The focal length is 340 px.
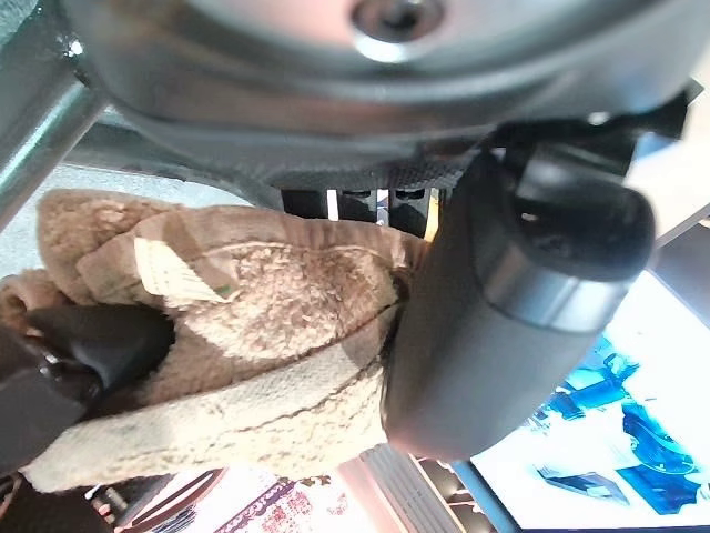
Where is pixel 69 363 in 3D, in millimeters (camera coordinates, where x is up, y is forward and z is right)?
(-18, 72, -66)

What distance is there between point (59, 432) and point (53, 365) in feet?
0.053

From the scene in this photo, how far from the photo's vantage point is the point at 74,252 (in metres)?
0.081

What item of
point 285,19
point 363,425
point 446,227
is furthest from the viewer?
point 363,425

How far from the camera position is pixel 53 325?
0.243 feet

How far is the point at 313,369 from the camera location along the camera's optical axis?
79 millimetres

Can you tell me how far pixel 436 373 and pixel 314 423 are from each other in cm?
3.3

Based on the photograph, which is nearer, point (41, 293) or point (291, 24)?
point (291, 24)

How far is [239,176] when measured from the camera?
2.87 inches

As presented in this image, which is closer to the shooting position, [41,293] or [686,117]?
[686,117]

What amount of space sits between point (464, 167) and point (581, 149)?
2.0cm

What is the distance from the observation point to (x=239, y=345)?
7.7cm

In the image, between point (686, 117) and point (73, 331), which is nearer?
point (686, 117)

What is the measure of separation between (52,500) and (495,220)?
0.180m

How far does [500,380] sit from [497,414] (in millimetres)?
12

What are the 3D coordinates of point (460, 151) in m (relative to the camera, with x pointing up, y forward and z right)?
(0.023, 0.061, 0.016)

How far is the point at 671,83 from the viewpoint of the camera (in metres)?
0.046

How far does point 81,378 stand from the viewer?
0.073 metres

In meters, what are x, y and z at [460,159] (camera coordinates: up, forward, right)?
(0.023, 0.063, 0.017)

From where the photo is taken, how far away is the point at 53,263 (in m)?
0.082

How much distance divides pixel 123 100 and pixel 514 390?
0.086 metres

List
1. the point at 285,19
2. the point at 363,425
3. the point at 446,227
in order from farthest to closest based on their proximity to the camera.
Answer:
the point at 363,425
the point at 446,227
the point at 285,19

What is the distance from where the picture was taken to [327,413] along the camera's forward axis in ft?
0.268
